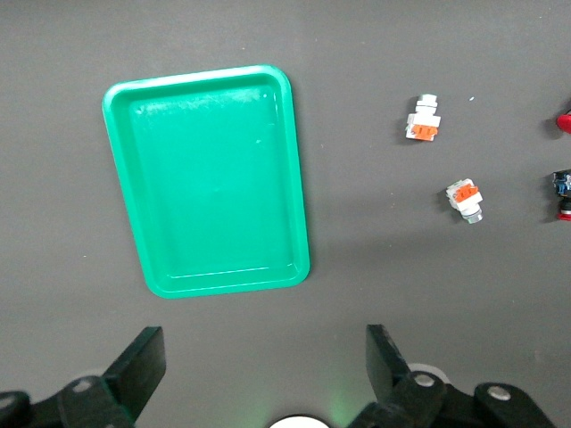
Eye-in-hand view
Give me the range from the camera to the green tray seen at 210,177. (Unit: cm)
~53.1 centimetres
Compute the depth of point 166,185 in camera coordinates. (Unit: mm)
~533 millimetres
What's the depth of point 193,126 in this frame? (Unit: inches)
~20.1 inches
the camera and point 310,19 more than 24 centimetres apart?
yep
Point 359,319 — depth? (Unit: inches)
~23.7 inches
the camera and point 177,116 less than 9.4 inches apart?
nope
